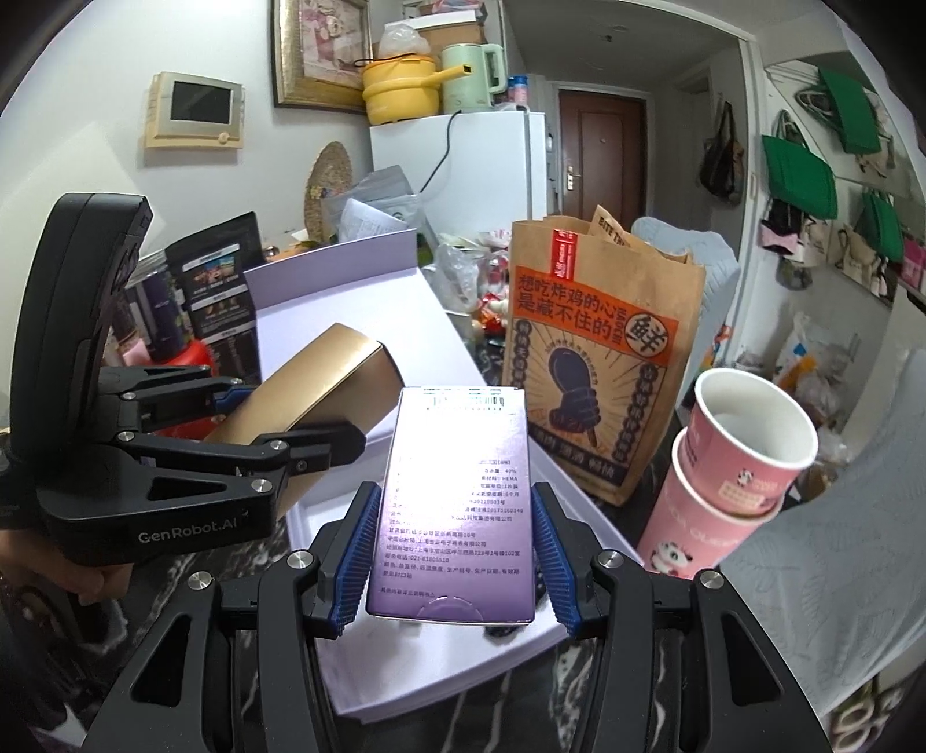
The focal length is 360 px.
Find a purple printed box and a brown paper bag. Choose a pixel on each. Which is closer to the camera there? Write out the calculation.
Purple printed box: at (455, 550), depth ≈ 10.1 cm
Brown paper bag: at (606, 309), depth ≈ 23.7 cm
Comparison: 10.1 < 23.7
Closer: purple printed box
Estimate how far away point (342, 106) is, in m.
0.726
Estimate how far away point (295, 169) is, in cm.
68.1
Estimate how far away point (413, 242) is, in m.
0.429
